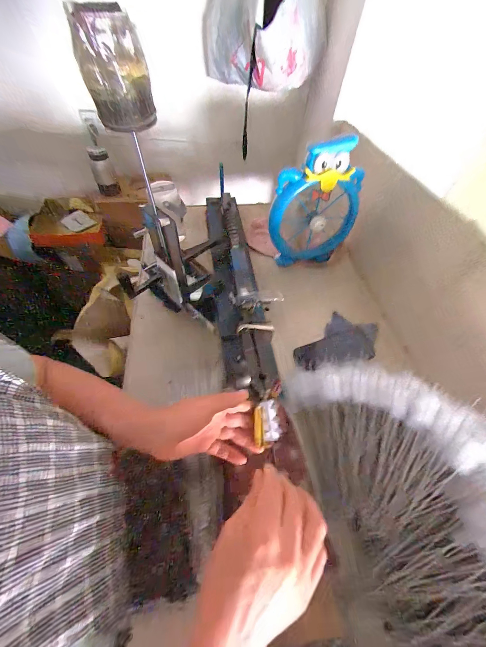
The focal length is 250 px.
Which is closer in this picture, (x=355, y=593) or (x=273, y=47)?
(x=355, y=593)

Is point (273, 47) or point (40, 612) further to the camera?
point (273, 47)

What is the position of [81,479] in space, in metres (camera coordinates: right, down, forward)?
(-0.153, 0.146, 0.254)

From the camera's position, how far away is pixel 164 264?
46.9 centimetres

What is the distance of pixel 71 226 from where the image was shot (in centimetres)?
114.6

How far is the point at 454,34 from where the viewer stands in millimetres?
720

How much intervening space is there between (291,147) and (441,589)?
1569mm

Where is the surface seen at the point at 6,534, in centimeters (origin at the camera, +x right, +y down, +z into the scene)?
(-16.2, 14.4, 18.8)

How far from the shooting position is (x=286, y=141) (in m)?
1.214

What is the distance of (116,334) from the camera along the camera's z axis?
702 millimetres

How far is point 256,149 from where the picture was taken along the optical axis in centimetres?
129.9

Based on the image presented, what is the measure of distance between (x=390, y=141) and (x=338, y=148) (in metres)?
0.802

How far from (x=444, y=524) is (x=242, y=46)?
111.8cm

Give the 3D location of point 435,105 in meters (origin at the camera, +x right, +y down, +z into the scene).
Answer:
(0.767, -0.872, 0.926)

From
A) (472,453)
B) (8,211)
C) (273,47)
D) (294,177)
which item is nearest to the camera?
(472,453)

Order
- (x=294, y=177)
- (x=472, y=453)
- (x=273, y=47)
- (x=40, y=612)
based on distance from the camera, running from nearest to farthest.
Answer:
(x=40, y=612)
(x=472, y=453)
(x=294, y=177)
(x=273, y=47)

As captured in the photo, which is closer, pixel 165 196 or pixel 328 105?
pixel 165 196

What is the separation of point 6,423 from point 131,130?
308mm

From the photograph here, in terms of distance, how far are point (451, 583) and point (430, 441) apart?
15.5 centimetres

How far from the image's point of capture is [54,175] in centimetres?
105.1

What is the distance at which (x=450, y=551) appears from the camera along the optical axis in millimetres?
318

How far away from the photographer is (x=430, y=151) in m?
1.085

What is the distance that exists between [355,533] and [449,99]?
4.769 feet
